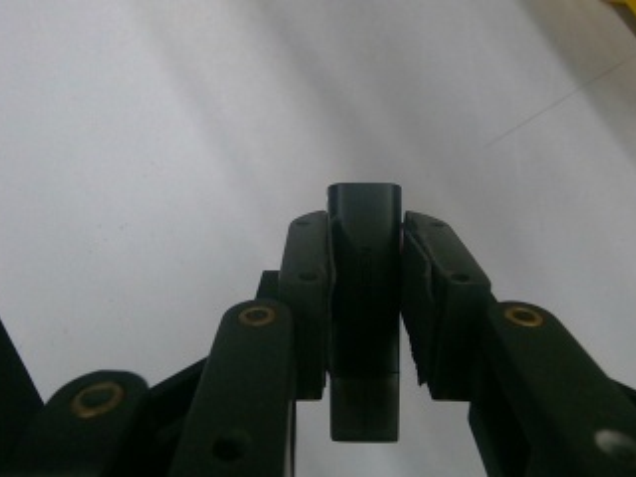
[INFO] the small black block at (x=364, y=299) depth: 94 mm.
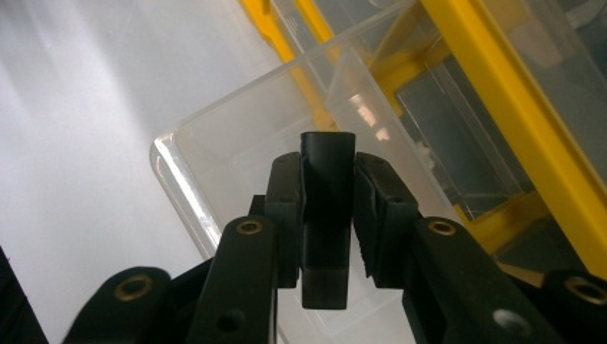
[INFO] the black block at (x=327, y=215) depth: 104 mm.
